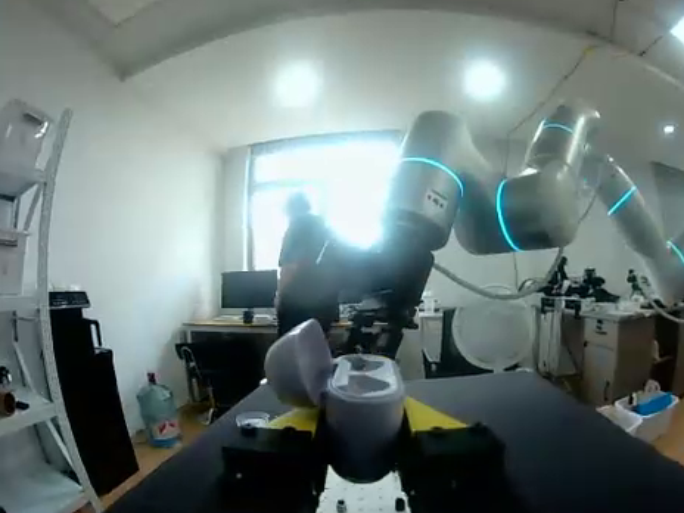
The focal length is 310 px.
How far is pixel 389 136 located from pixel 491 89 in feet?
3.723

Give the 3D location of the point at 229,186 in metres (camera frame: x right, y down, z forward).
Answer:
(-1.180, -0.744, 3.049)

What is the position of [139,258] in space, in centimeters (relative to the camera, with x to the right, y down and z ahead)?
(-143.1, -1.5, 185.4)

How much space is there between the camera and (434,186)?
0.334m

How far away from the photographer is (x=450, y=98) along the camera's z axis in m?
2.210

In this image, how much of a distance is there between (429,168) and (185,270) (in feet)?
8.188

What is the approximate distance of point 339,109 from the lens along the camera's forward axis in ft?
8.105

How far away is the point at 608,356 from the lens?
1.194m

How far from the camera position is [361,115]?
2581 millimetres

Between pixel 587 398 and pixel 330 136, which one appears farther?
pixel 330 136

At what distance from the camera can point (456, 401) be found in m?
0.522

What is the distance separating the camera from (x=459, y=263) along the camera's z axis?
274.2 cm

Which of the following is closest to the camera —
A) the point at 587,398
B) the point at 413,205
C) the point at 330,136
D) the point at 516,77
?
the point at 413,205

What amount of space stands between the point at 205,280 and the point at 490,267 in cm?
266.8

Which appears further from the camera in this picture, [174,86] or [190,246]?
[190,246]

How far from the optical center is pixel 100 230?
59.28 inches

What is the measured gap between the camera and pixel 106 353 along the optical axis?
1130 millimetres

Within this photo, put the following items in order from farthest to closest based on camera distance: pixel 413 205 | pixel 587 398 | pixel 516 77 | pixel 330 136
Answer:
pixel 330 136 > pixel 516 77 > pixel 587 398 > pixel 413 205

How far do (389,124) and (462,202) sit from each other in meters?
2.660

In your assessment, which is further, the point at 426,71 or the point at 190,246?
the point at 190,246

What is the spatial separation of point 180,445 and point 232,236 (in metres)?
2.037

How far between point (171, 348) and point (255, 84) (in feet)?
6.895

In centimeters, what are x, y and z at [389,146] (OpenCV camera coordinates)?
(45.2, -107.7, 287.3)
